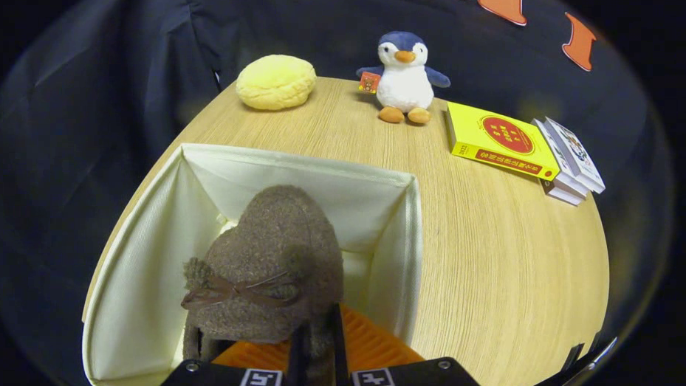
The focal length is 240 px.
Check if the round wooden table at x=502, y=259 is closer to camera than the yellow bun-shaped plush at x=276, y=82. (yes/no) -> yes
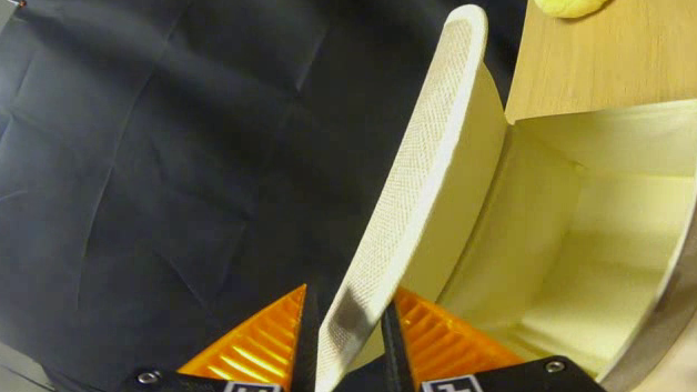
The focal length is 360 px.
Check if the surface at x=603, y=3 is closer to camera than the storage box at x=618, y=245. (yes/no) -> no
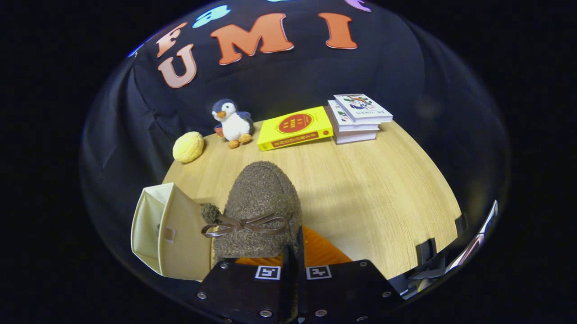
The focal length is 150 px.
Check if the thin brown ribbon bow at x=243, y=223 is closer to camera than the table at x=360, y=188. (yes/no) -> yes
